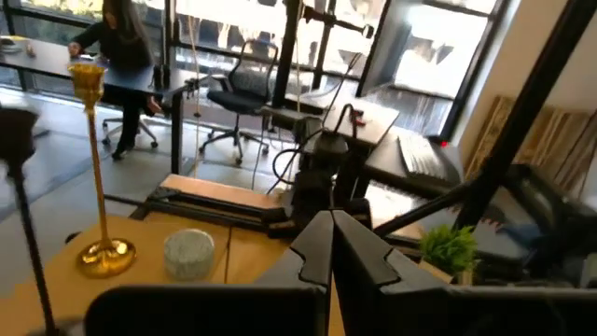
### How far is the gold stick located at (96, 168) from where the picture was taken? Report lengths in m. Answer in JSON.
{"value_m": 0.33}

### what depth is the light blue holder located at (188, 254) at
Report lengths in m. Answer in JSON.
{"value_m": 0.37}

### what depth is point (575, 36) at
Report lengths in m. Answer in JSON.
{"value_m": 0.50}

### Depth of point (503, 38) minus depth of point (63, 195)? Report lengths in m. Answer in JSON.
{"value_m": 0.75}

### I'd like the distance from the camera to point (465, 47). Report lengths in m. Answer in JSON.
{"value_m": 3.15}

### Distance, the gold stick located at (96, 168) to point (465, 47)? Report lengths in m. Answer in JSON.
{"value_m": 3.67}

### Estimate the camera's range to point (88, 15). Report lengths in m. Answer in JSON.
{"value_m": 2.94}

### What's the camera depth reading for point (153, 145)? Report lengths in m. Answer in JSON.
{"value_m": 2.88}

